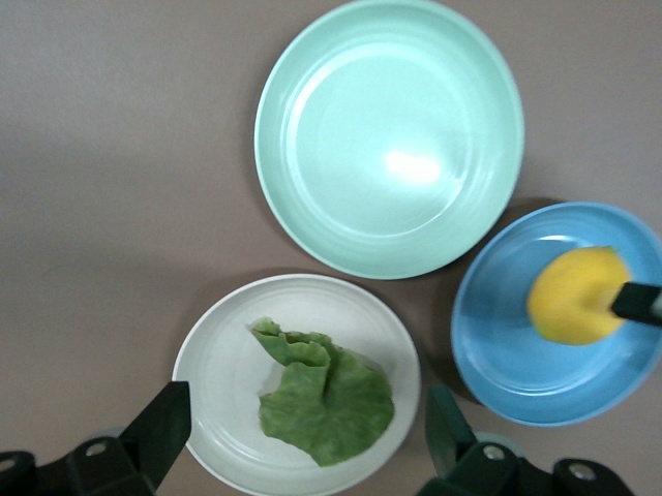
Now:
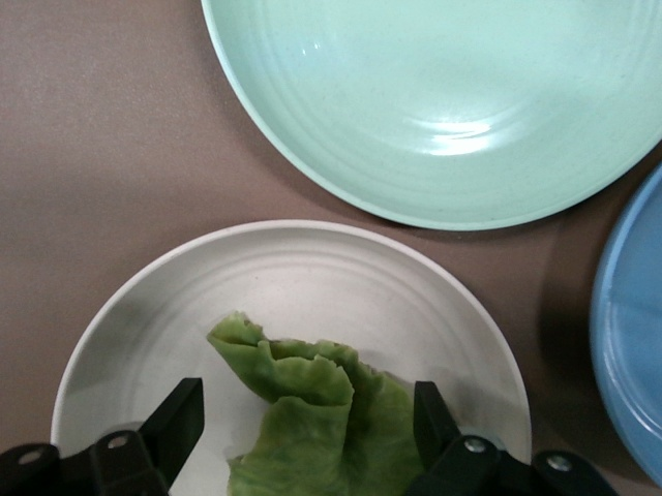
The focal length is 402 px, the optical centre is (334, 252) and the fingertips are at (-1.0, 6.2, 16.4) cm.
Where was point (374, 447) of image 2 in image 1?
[340, 388]
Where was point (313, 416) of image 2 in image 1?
[308, 372]
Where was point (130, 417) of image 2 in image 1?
[205, 373]
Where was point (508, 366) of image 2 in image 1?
[409, 346]
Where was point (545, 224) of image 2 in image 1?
[432, 274]
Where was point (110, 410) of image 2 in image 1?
[195, 369]
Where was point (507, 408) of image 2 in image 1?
[409, 367]
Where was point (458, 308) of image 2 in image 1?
[384, 317]
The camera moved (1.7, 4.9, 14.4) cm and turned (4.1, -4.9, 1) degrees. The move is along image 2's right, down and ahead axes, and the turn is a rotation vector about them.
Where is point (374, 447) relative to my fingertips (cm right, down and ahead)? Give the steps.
In image 1: (340, 388)
Lens distortion: small
Without the rotation = (340, 388) rotated by (-4.1, 4.9, -1) degrees = (378, 421)
Parallax in y = 421 - 447 = -26 px
Pixels from centre = 421 - 252 = 169 px
Depth = (focal length × move down - pixels from centre × move ahead) / parallax = (402 × 4.9 - 169 × 14.4) / (-26) = (1969.8 - 2433.6) / (-26) = -463.8 / (-26) = 17.8 cm
Right of the camera = (x - centre x) × depth / focal length = (374 - 334) × 17.8 / 402 = 1.8 cm
Down from the camera = (y - centre y) × depth / focal length = (447 - 252) × 17.8 / 402 = 8.6 cm
From the fingertips = (right, down, depth) - fingertips = (1.8, 8.6, 17.8) - (-1.0, 6.2, 16.4) = (2.8, 2.4, 1.4) cm
Between the fingers? no
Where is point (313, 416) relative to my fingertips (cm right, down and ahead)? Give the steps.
In image 1: (308, 372)
Lens distortion: small
Without the rotation = (308, 372) rotated by (-4.1, 4.9, -1) degrees = (345, 404)
Parallax in x = 345 - 313 = 32 px
Pixels from centre = 345 - 334 = 11 px
Depth = (focal length × move right - pixels from centre × move ahead) / parallax = (402 × 1.7 - 11 × 14.4) / 32 = (683.4 - 158.4) / 32 = 525 / 32 = 16.4 cm
Right of the camera = (x - centre x) × depth / focal length = (313 - 334) × 16.4 / 402 = -0.9 cm
Down from the camera = (y - centre y) × depth / focal length = (416 - 252) × 16.4 / 402 = 6.7 cm
From the fingertips = (right, down, depth) - fingertips = (-0.9, 6.7, 16.4) - (-1.0, 6.2, 16.4) = (0.1, 0.5, 0.0) cm
Between the fingers? yes
